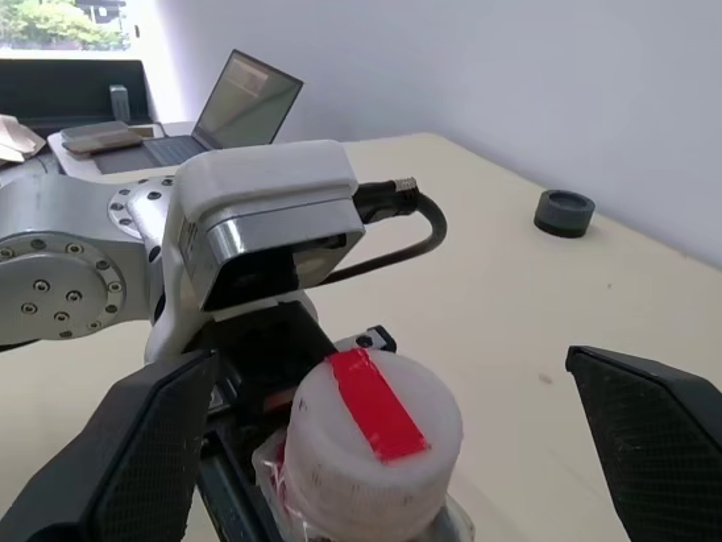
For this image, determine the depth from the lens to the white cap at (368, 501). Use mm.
109 millimeters
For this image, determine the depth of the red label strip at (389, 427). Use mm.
113 millimeters
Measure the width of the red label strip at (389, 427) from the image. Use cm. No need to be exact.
1 centimeter
